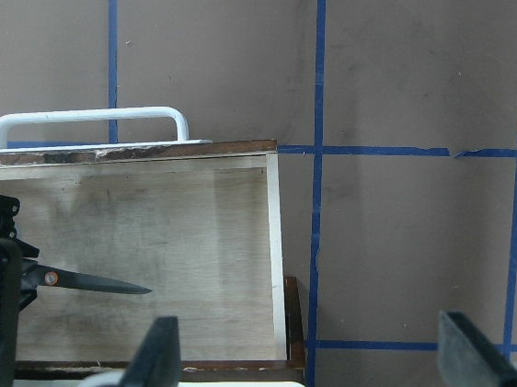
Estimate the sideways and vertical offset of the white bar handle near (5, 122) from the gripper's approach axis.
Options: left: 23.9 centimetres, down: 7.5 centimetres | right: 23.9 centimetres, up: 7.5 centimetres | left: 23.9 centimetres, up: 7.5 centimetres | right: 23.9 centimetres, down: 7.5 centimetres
left: 23.9 centimetres, up: 7.5 centimetres
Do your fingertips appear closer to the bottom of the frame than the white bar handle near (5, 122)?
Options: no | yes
yes
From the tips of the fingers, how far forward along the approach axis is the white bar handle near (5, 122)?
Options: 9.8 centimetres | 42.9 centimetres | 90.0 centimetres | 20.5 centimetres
20.5 centimetres
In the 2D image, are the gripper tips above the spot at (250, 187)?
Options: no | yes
no
